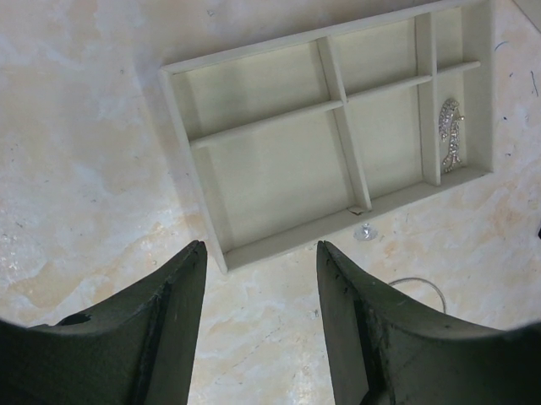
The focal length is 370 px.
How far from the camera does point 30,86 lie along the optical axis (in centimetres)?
19.8

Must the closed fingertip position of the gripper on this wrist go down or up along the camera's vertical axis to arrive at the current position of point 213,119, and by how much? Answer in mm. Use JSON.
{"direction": "up", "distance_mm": 73}

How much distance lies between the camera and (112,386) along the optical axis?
0.189 ft

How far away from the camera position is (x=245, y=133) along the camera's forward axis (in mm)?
232

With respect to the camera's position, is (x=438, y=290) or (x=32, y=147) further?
(x=438, y=290)

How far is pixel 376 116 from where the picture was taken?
0.273 meters

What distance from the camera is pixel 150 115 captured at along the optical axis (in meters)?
0.222

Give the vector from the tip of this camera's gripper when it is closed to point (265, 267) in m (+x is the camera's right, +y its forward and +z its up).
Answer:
(0.000, 0.130, -0.030)

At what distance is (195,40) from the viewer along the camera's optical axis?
0.720 ft

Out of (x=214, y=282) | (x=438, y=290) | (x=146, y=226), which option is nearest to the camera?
(x=146, y=226)

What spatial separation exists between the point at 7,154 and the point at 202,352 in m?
0.191

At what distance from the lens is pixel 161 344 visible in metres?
0.081

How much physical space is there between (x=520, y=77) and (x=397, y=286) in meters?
0.206

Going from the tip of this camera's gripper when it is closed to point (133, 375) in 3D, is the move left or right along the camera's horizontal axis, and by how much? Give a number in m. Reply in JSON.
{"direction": "left", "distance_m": 0.020}

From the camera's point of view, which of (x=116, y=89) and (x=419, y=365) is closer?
(x=419, y=365)

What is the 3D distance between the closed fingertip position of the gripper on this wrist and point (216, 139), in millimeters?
98

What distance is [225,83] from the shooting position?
0.752 feet

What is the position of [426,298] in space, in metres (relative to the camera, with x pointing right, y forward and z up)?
(0.147, 0.346, -0.090)

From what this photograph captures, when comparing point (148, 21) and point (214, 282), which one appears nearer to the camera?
point (148, 21)

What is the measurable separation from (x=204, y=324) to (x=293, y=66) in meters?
0.197

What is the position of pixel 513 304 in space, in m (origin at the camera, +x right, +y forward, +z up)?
(0.258, 0.392, -0.108)

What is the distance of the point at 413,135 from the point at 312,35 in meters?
0.122

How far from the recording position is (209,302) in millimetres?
272

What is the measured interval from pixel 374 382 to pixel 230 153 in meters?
0.191

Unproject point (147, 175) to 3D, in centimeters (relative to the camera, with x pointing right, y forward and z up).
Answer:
(-7.9, 23.2, 1.7)

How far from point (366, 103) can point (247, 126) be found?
3.72 inches

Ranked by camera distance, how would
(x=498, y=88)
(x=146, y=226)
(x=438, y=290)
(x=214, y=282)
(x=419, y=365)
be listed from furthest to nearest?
(x=438, y=290)
(x=498, y=88)
(x=214, y=282)
(x=146, y=226)
(x=419, y=365)
